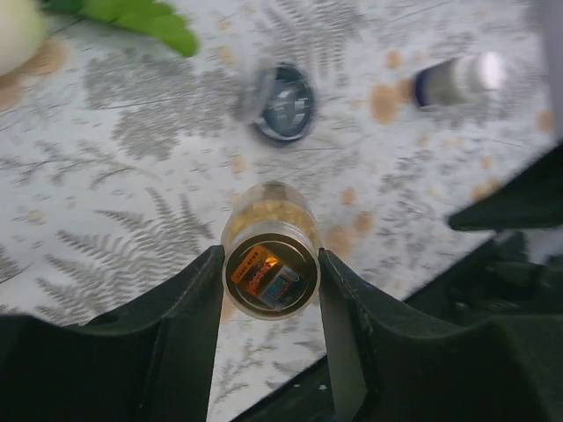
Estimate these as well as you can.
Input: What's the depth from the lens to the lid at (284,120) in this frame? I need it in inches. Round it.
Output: 13 inches from the camera.
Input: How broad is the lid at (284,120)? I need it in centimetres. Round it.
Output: About 5 centimetres, judging by the image.
